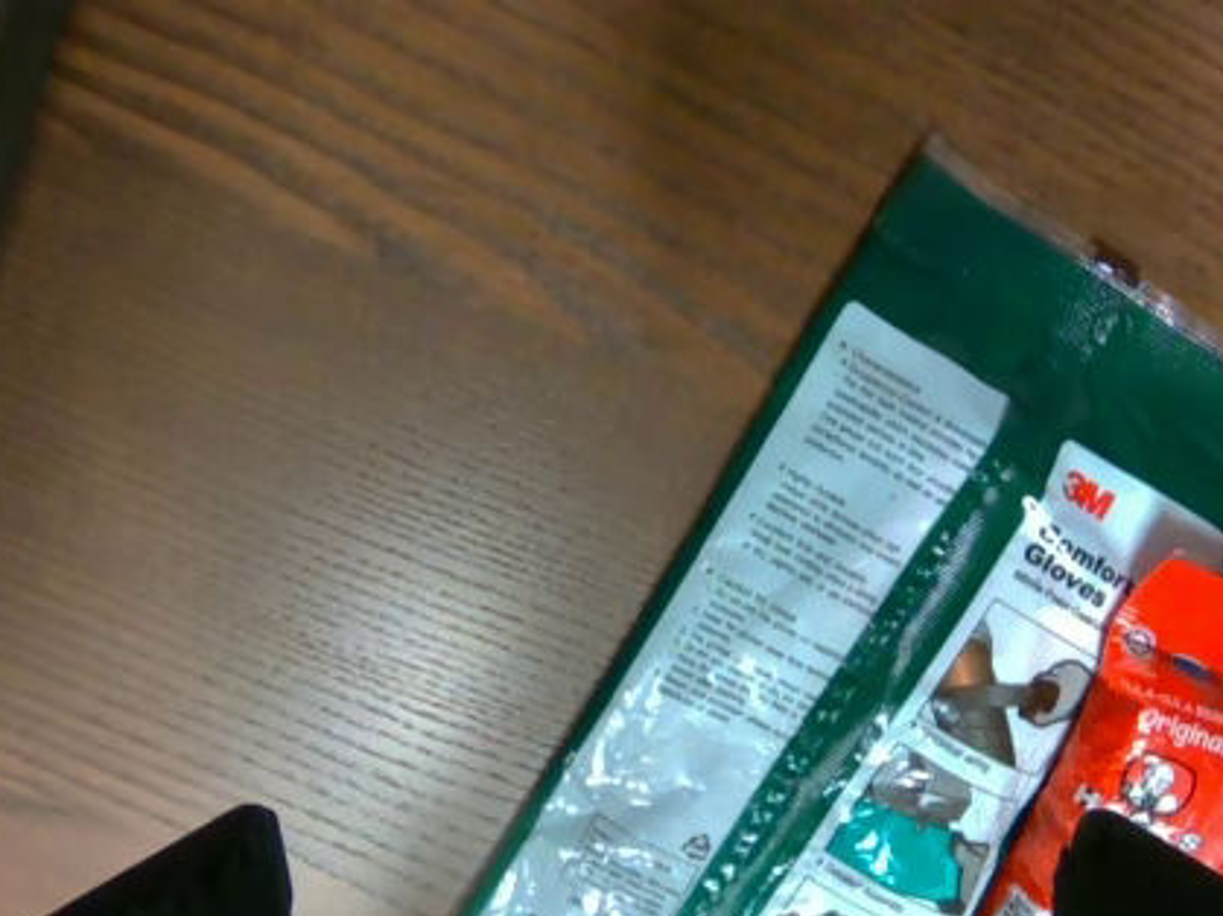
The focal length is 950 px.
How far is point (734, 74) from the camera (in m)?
0.239
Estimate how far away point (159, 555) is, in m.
0.260
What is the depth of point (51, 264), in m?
0.243
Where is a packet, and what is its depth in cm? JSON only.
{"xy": [1014, 439], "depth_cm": 25.1}
